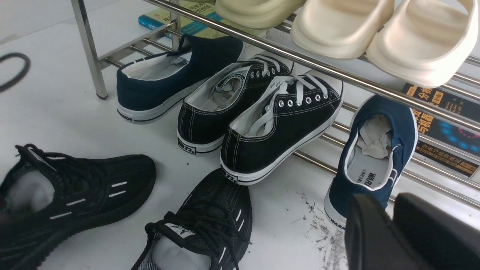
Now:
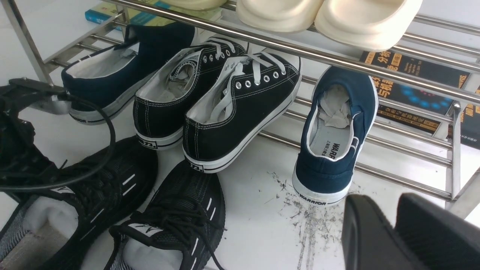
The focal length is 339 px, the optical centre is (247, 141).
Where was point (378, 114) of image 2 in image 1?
[415, 150]
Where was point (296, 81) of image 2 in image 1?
[336, 106]
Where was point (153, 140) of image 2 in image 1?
[193, 146]
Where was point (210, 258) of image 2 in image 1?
[234, 269]
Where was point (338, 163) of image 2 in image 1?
[375, 193]
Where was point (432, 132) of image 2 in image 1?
[469, 174]
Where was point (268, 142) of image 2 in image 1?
[301, 162]
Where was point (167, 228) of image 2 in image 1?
[199, 233]
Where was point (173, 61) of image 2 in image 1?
[221, 73]
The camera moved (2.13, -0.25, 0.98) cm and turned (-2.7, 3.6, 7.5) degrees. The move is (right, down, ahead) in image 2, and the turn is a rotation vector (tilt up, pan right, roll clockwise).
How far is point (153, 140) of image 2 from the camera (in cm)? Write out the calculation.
Match in image 1: (193, 146)
Lens distortion: small
With the camera's turn undone = (193, 146) rotated by (2.7, -3.6, -7.5) degrees = (171, 139)
Disparity in x = 171 - 153 = 18 px
Pixels from centre = 171 - 247 = -76 px
Depth = (focal length × move right - pixels from centre × move ahead) / disparity = (339 × 2.13 - (-76) × 0.98) / 18 = (722.07 - (-74.48)) / 18 = 796.55 / 18 = 44.3 cm
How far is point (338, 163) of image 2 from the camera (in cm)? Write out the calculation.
Match in image 1: (375, 193)
Lens distortion: small
With the camera's turn undone = (375, 193) rotated by (2.7, -3.6, -7.5) degrees = (355, 161)
Disparity in x = 355 - 338 = 17 px
Pixels from centre = 355 - 247 = 108 px
Depth = (focal length × move right - pixels from centre × move ahead) / disparity = (339 × 2.13 - 108 × 0.98) / 17 = (722.07 - 105.84) / 17 = 616.23 / 17 = 36.2 cm
